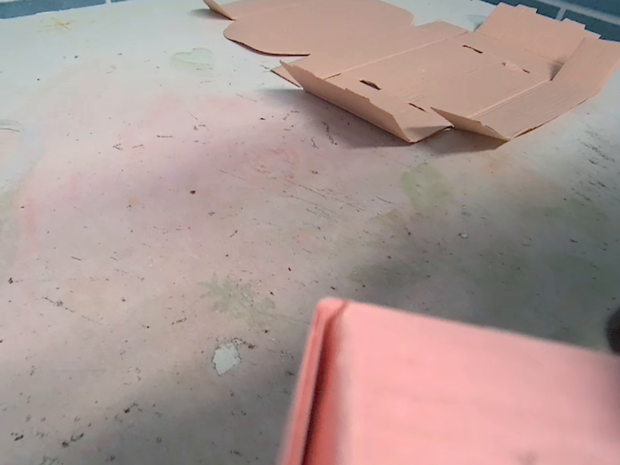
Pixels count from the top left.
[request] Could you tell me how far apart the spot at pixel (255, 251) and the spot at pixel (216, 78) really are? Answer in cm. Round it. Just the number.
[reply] 19
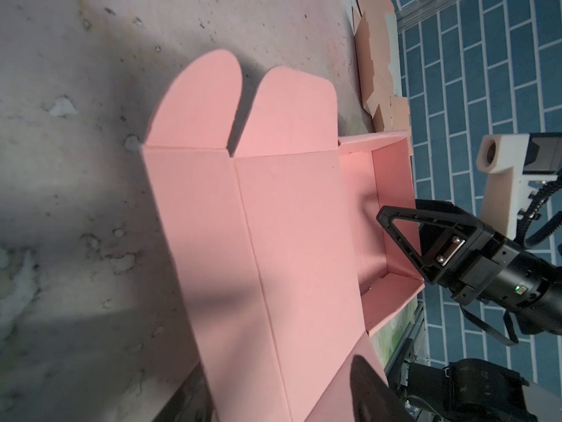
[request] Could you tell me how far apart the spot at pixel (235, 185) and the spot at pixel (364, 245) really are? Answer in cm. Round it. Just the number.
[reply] 19
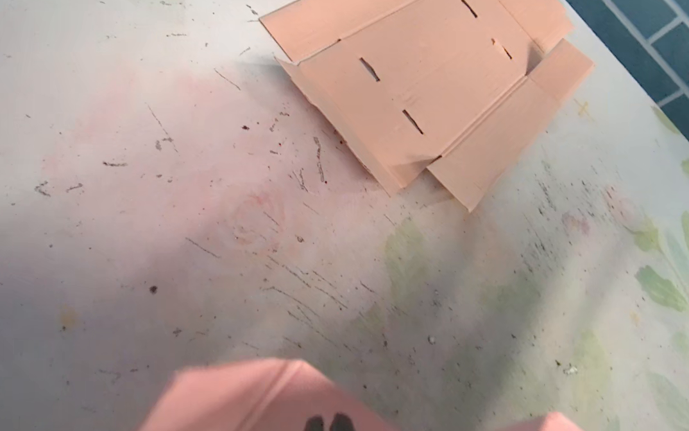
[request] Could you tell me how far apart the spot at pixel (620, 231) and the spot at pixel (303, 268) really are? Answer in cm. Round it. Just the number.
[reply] 27
